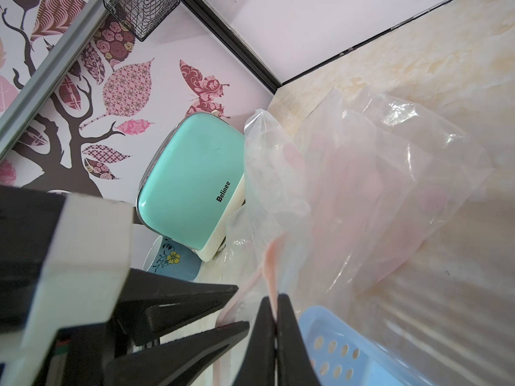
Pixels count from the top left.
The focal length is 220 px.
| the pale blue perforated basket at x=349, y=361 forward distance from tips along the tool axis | 1.2 inches |
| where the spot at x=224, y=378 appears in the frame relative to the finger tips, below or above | below |
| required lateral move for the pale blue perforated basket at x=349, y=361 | right |
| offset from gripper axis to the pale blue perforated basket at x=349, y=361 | 2.2 inches to the right / 4.0 inches down |
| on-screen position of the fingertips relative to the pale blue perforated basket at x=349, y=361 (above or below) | above |
